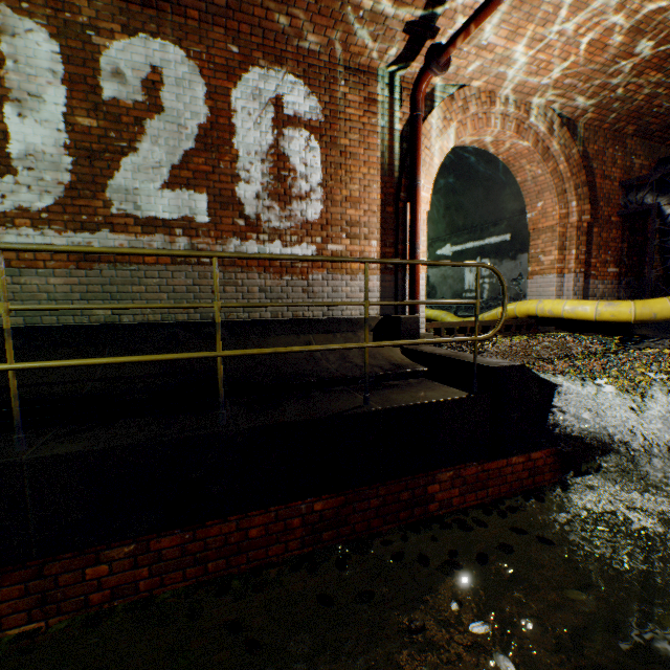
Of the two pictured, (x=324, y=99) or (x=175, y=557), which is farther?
(x=324, y=99)

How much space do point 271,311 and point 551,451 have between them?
3.96m

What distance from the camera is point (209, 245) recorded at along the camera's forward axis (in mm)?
4484

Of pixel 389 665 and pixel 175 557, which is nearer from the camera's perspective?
pixel 175 557

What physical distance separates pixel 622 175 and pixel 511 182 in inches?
85.3

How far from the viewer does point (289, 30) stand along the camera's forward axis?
4.42 metres

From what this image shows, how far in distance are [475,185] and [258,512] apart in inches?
365

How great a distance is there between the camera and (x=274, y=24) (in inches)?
170

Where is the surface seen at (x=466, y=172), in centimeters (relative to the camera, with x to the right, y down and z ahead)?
(342, -424, 872)

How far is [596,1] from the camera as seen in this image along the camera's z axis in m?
4.32

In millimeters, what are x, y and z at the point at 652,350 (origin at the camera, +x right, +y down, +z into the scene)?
(5294, 253, 5582)

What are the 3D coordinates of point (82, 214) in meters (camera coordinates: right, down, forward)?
(-2.99, -1.43, 3.96)

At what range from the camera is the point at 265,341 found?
180 inches

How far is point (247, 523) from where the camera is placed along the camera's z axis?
2.70 metres

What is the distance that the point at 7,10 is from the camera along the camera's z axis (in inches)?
141

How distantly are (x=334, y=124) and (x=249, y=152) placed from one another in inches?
53.8

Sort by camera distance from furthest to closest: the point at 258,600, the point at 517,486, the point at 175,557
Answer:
the point at 517,486 > the point at 258,600 > the point at 175,557

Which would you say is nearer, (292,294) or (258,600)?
(258,600)

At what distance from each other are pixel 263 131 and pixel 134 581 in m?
5.09

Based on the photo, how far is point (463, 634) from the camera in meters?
3.67

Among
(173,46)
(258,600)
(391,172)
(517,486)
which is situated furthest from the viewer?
(391,172)

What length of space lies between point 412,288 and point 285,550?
155 inches

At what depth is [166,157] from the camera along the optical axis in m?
4.22
